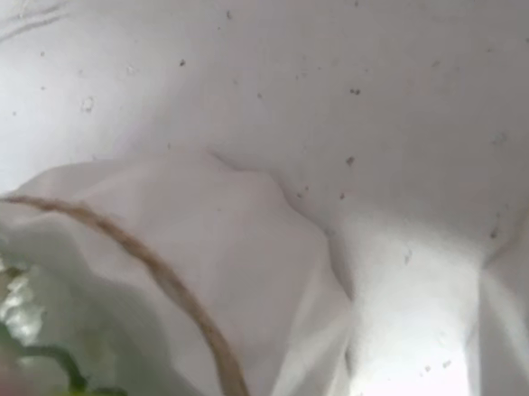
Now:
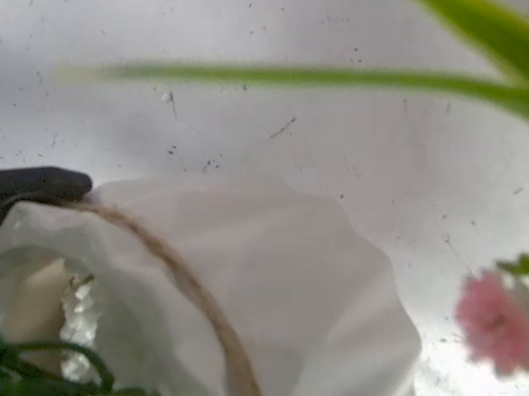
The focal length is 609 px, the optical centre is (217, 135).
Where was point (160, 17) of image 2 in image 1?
out of view
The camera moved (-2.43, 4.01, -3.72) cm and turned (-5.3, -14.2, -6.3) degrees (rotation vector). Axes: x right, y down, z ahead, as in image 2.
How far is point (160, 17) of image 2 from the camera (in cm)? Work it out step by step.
In image 1: out of view, so can't triangulate
Depth by eye ≈ 26.9 cm
